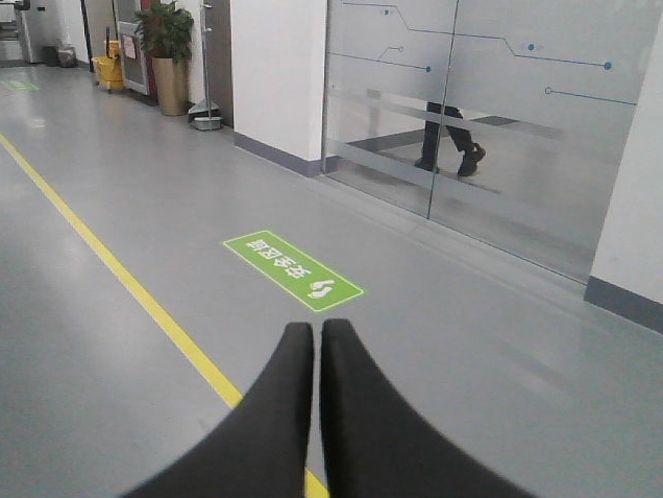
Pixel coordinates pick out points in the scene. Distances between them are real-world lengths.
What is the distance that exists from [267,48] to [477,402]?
2.65 m

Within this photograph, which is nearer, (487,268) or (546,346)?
(546,346)

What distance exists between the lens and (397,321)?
75.51 inches

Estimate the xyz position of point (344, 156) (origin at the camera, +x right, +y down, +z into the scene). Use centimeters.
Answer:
(8.2, -58.7, 323.2)

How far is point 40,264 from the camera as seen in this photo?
2152 millimetres

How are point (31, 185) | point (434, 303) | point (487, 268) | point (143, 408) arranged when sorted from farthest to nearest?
point (31, 185), point (487, 268), point (434, 303), point (143, 408)

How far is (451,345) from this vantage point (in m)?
1.81

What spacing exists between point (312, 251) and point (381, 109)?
1026 mm

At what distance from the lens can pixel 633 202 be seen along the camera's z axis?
6.179ft

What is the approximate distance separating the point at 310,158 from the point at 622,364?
214.5cm

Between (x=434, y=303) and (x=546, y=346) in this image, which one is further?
(x=434, y=303)

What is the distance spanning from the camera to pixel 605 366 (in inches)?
69.00

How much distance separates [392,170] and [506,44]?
92.9 centimetres

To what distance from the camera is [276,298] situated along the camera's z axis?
2.02 m

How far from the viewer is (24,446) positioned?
4.332 ft

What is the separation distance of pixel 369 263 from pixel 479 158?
30.02 inches

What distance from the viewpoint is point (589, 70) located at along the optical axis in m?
2.01

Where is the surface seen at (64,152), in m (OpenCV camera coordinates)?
(-1.876, -0.674, 3.573)

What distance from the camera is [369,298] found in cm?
205.5

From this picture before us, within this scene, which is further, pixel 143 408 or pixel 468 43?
pixel 468 43

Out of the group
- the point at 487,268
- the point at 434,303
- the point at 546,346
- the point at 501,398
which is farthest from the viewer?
the point at 487,268

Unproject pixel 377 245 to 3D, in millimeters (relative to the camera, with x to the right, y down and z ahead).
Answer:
(224, -16, 2497)
